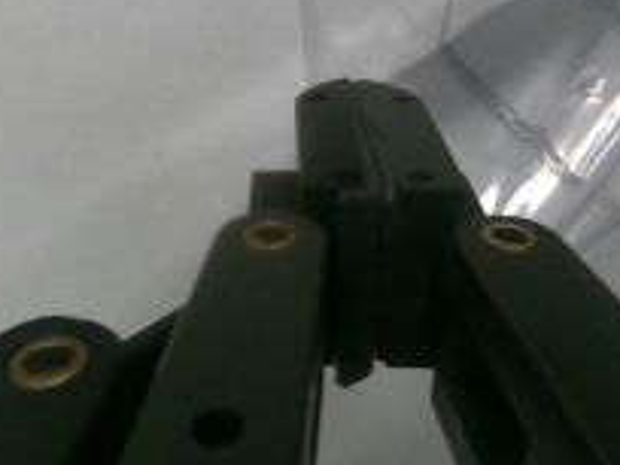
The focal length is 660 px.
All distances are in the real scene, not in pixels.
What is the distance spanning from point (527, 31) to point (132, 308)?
121mm

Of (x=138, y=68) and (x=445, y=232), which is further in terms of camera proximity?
(x=138, y=68)

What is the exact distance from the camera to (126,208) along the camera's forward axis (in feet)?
0.483

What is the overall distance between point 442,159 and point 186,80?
8.8cm

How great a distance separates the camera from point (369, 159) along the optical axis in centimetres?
9.5

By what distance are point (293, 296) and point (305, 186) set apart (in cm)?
2.2

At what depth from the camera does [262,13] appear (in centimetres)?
16.9

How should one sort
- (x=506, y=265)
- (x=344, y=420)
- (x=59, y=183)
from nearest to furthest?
(x=506, y=265) → (x=344, y=420) → (x=59, y=183)

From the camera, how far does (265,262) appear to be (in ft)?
0.251

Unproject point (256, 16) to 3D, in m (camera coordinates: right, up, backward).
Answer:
(-0.014, 0.056, -0.168)

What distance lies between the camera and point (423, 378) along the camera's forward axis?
130 millimetres

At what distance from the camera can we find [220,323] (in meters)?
0.067

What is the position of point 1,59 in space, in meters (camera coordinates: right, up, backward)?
(-0.079, 0.044, -0.165)

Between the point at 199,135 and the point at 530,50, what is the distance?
8.7 centimetres

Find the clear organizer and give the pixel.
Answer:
[606,4]

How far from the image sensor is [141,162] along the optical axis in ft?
0.498

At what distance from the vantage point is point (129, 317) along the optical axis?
137 millimetres

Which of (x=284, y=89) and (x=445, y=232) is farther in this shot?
(x=284, y=89)
